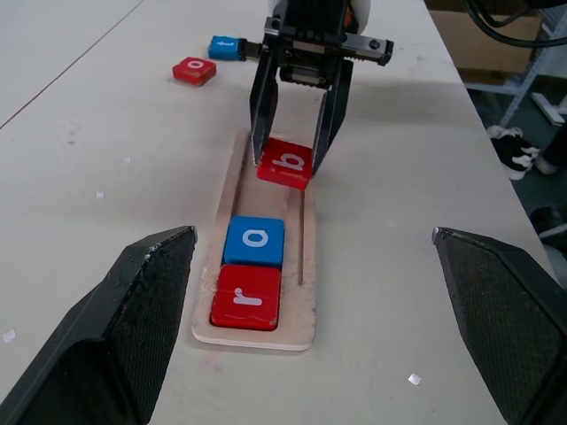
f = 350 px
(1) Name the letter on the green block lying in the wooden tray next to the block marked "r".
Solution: The block next to the "r" is blue rather than green, and it is marked with an "o".
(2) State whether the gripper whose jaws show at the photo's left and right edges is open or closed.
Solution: That gripper is open, with its two dark jaws spread wide apart.
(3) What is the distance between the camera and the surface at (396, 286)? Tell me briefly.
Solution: I'd say 191 millimetres.
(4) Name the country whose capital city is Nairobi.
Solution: Nairobi is the capital of Kenya.
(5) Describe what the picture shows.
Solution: Over a pale table, a robot gripper holds a red letter block above a wooden tray containing a blue block and a red block, with more blocks behind and another gripper's dark jaws at the photo's edges.
